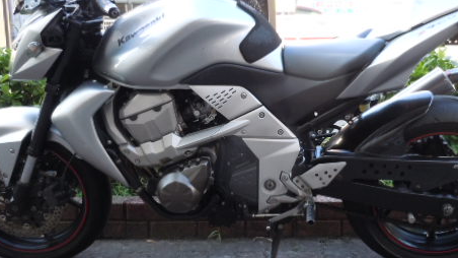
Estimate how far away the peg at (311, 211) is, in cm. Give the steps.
Edge pixels: (310, 200), (310, 224)
Actual span ≈ 7.5 cm
Span in pixels = 224 − 200 = 24 px
Focal length ≈ 520 px
Depth = focal length × actual span ÷ span in pixels = 520 × 7.5 ÷ 24 = 162.5 cm
